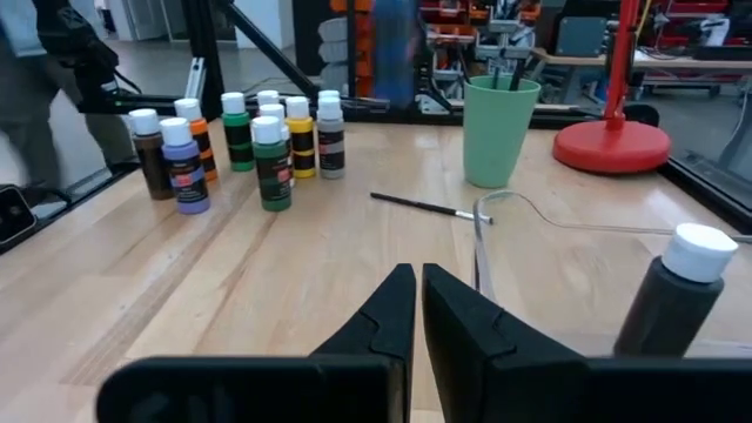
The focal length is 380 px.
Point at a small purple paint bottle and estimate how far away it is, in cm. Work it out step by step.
Position in the image: (181, 152)
Edges: (172, 117), (197, 213)
Apparent span = √((197 − 172)² + (213 − 117)²) = 99 px
Real span ≈ 10.3 cm
Depth = focal length × real span / apparent span = 380 × 10.3 / 99 = 39.5 cm
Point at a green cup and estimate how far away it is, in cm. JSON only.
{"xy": [499, 107], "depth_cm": 42.5}
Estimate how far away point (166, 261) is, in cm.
35.0
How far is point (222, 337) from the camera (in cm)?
27.5
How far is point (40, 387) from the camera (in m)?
0.24
